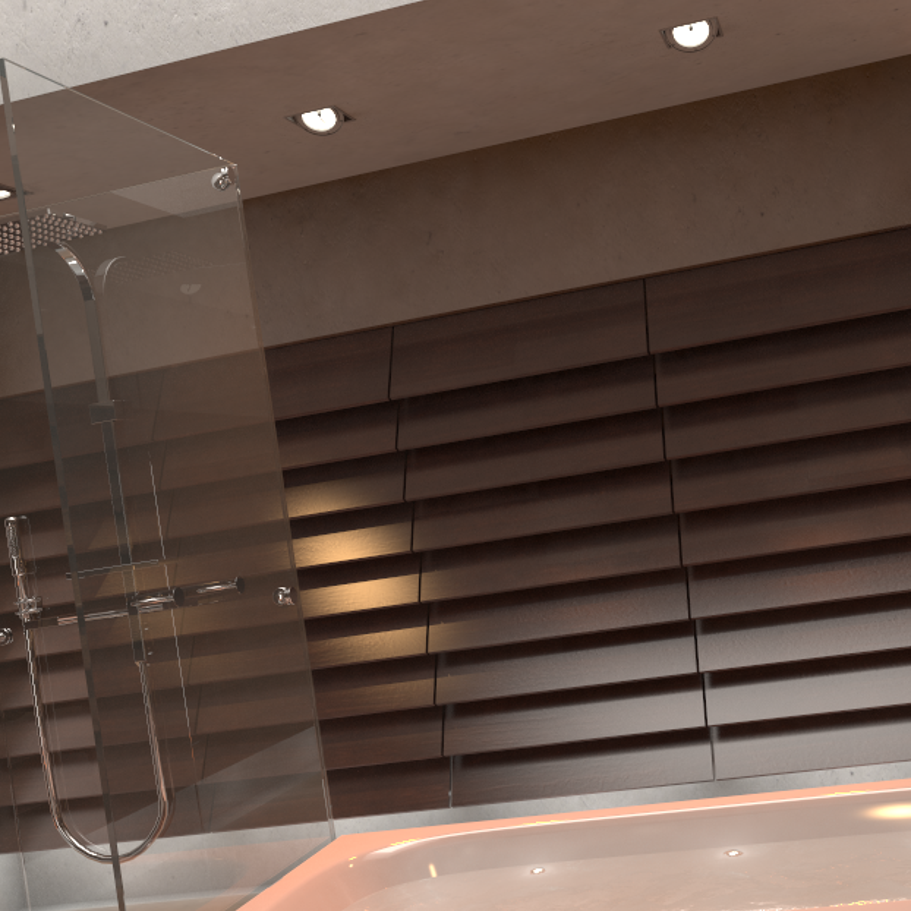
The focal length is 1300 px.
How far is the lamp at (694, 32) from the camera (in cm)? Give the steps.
Opposite edges: (665, 42), (720, 30)
Real span ≈ 16.0 cm
Apparent span = √((720 - 665)² + (42 - 30)²) = 56 px
Depth = focal length · real span / apparent span = 1300 · 16.0 / 56 = 371.4 cm
